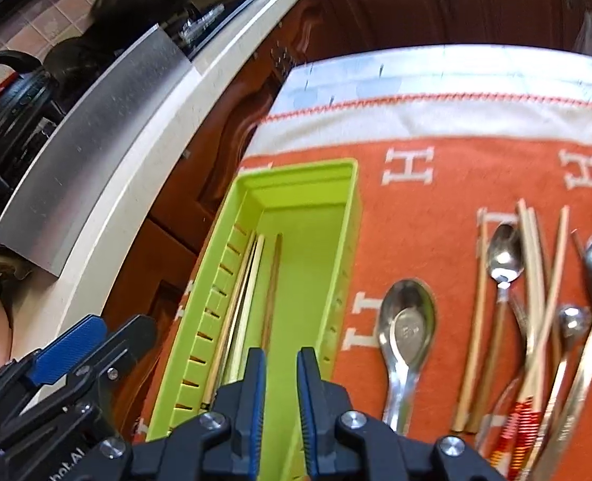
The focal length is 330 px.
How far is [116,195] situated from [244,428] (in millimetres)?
291

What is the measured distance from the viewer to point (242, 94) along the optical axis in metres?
0.466

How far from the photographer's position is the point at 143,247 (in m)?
0.334

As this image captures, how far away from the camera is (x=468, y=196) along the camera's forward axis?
242mm

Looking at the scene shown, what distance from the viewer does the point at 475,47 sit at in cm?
35.1

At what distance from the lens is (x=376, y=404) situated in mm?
191

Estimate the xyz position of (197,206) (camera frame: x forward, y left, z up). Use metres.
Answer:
(0.405, 0.127, 0.046)

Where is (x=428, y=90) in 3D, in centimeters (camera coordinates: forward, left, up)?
(33.2, -15.7, 18.0)

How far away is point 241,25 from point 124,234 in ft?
1.329

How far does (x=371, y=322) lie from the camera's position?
0.224m

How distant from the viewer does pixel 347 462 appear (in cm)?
6.4

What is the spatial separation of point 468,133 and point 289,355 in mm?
263

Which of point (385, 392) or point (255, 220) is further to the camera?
point (255, 220)

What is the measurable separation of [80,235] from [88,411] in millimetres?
278

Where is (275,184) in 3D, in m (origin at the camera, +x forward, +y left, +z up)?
(0.296, 0.019, 0.051)

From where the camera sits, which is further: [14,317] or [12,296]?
[12,296]

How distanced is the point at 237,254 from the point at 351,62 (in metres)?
0.345

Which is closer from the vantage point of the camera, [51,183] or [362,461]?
[362,461]

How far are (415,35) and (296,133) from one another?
69.2cm

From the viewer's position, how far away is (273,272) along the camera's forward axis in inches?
11.07

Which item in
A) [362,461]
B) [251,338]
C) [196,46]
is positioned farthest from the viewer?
[196,46]

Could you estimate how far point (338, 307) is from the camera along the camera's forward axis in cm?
21.9

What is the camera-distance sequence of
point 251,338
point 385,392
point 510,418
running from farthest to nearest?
point 251,338 → point 385,392 → point 510,418
